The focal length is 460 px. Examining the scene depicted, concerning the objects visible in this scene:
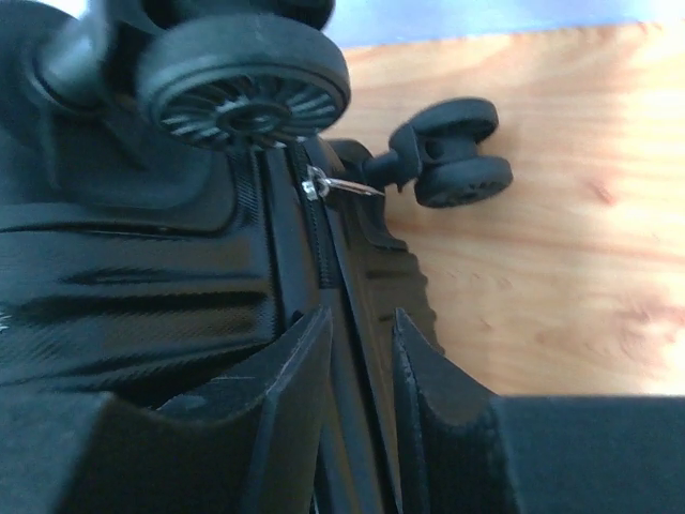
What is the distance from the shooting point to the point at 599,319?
227 millimetres

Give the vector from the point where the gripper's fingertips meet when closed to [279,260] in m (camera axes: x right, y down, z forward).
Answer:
(-0.030, -0.017, 0.043)

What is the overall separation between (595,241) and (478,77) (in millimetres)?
116

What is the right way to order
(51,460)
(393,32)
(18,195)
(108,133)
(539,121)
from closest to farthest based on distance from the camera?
(51,460) < (18,195) < (108,133) < (539,121) < (393,32)

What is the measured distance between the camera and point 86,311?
145 mm

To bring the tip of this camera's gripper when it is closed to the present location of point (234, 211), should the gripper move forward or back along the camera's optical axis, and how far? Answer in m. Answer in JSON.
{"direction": "forward", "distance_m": 0.043}

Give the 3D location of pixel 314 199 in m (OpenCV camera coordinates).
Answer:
(-0.012, -0.026, 0.211)

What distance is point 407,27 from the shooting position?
27.9cm

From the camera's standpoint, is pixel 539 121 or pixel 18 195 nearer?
pixel 18 195

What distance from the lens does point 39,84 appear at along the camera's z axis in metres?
0.161

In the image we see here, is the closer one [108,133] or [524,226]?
[108,133]

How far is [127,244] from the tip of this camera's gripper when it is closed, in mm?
81

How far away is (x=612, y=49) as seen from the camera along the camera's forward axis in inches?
8.94

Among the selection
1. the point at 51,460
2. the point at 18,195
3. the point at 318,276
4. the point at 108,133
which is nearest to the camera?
the point at 51,460

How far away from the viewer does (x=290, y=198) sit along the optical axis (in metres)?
0.204

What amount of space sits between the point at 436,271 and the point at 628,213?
0.354ft

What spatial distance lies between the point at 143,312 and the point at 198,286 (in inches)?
0.81

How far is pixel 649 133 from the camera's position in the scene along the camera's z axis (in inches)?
8.54

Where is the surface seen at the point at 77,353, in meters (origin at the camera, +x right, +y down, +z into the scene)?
(-0.077, 0.028, 0.140)

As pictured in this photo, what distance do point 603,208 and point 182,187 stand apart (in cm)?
20.1

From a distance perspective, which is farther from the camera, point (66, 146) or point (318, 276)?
point (318, 276)

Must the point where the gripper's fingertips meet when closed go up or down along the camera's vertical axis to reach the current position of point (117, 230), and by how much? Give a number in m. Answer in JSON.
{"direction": "up", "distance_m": 0.028}

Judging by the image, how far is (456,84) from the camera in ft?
0.897

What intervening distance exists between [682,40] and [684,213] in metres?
0.085

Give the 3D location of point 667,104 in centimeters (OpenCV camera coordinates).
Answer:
(16.0, -7.5, 21.3)

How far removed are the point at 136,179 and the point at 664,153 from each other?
0.237m

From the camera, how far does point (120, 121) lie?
0.174 meters
